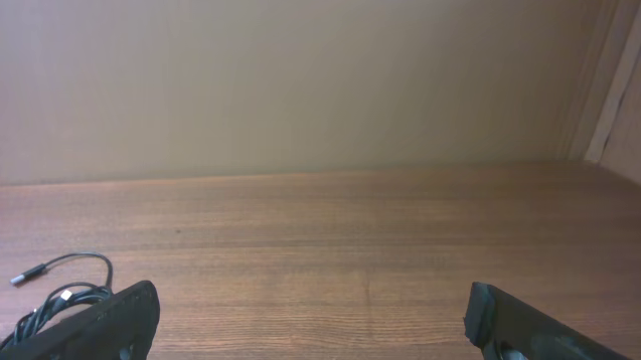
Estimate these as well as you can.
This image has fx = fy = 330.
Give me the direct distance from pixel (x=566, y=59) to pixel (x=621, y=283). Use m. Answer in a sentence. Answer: My estimate is 0.407 m.
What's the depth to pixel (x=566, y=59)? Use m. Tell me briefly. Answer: Looks like 0.568 m.
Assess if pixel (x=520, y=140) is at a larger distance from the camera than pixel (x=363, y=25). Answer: yes
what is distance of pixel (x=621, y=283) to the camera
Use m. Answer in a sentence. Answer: Pixel (x=621, y=283) sits about 0.342 m away.
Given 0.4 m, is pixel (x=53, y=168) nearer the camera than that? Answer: no
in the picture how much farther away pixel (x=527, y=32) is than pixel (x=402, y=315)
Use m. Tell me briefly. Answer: Around 0.232 m, I think.
